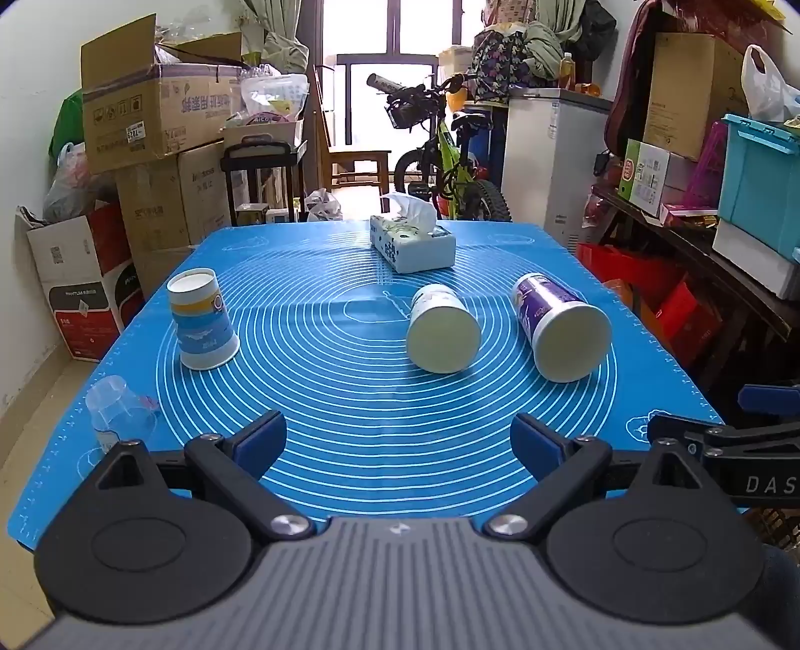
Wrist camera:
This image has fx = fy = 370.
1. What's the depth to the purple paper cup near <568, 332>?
Its depth is about 0.304 meters.
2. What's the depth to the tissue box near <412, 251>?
Its depth is about 0.496 meters.
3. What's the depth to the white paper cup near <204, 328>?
Its depth is about 0.316 meters.
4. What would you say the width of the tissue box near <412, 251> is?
Approximately 0.065 meters.
